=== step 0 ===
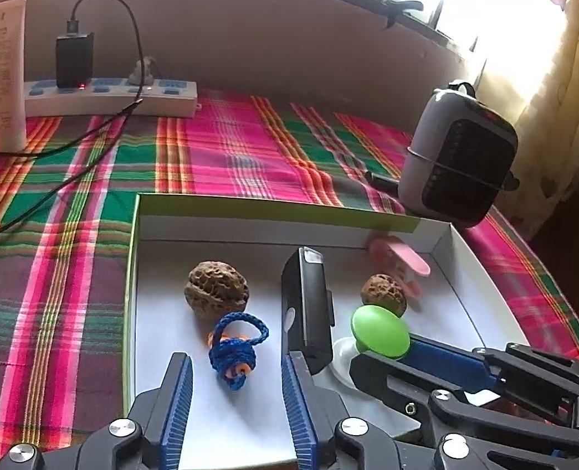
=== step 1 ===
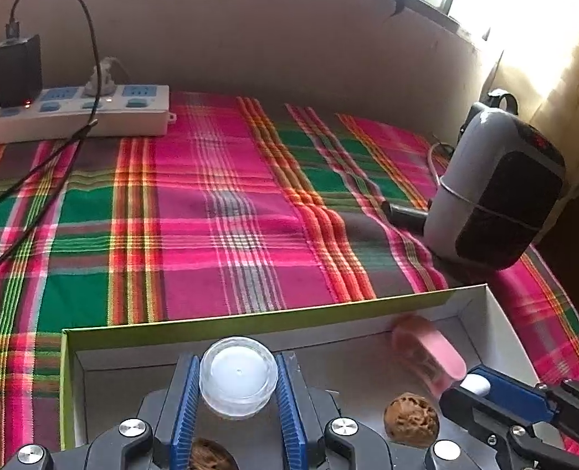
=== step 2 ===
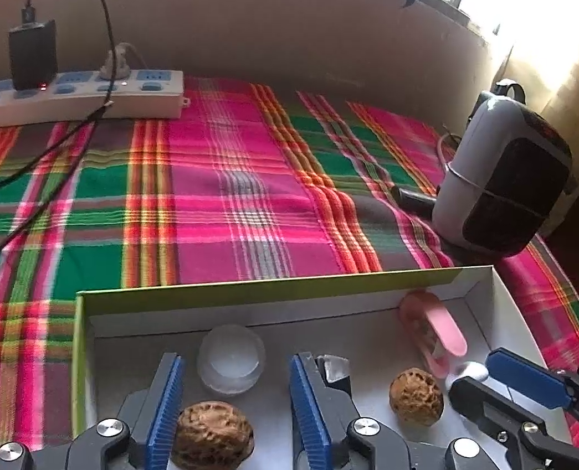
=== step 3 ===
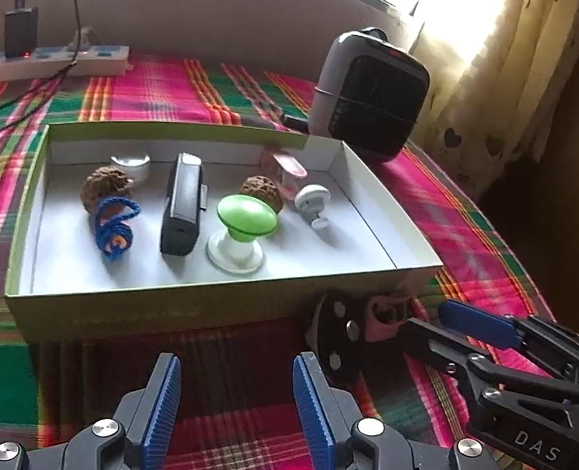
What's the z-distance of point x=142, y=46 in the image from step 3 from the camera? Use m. 0.475 metres
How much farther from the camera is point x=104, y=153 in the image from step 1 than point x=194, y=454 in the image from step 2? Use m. 0.154 metres
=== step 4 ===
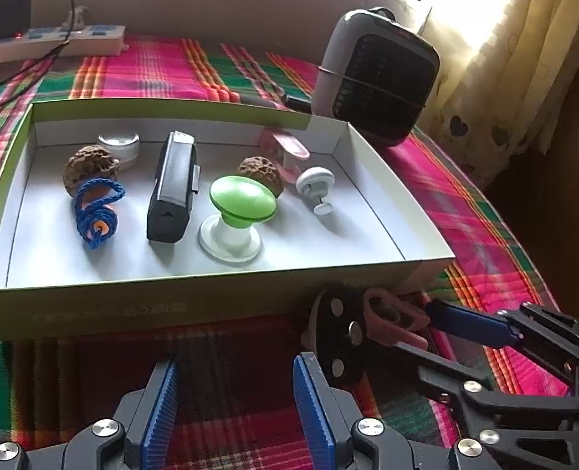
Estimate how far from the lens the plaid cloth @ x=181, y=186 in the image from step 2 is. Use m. 0.221 metres
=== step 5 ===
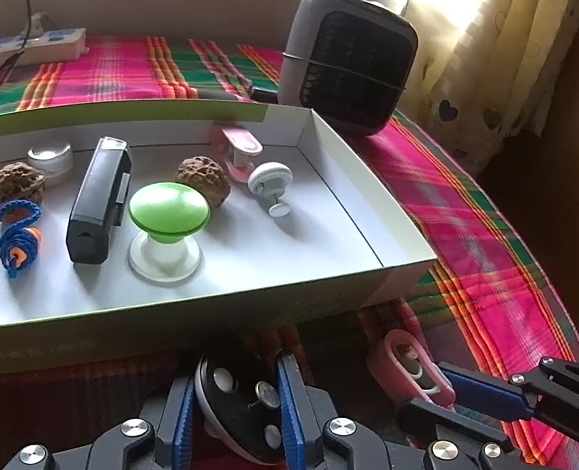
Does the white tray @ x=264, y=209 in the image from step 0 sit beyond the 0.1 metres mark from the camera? yes
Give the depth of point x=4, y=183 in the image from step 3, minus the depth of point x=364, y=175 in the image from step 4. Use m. -0.093 metres
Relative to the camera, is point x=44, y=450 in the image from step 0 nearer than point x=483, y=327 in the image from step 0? yes
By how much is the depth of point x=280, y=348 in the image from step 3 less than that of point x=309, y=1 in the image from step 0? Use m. 0.301 metres
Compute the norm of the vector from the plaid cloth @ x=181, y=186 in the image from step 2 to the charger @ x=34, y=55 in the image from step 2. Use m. 0.211 metres
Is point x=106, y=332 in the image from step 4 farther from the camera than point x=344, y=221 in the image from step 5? no
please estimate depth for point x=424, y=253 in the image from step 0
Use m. 0.283 metres
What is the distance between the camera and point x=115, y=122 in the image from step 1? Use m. 0.259 metres
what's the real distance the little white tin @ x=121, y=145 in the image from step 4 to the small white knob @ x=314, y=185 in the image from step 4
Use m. 0.124 metres
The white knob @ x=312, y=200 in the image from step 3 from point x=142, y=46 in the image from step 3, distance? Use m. 0.454 metres
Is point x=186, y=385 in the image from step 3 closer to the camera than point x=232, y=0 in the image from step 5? yes
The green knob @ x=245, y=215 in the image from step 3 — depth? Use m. 0.178 metres
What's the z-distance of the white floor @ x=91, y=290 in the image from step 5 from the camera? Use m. 0.125 metres
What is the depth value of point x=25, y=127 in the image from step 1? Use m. 0.226 metres
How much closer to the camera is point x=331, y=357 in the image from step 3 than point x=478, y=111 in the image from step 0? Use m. 0.119 metres
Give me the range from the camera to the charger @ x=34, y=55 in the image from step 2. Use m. 0.220 metres
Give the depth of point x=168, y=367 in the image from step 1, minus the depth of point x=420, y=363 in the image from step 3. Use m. -0.058 metres
